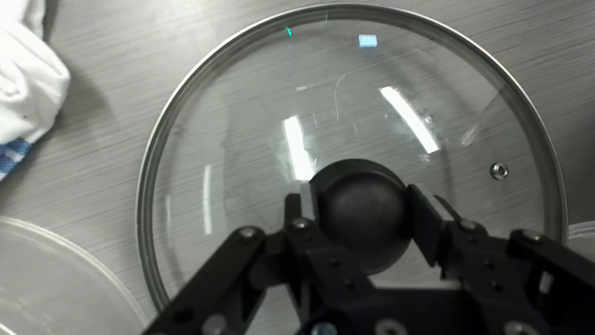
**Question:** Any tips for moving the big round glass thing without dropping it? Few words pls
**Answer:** Grip the knob firmly, keep it level

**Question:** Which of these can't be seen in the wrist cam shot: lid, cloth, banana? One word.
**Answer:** Banana

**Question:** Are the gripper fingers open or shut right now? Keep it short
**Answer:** Closed around the knob

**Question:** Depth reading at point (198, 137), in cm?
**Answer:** It's 22.0 centimetres away.

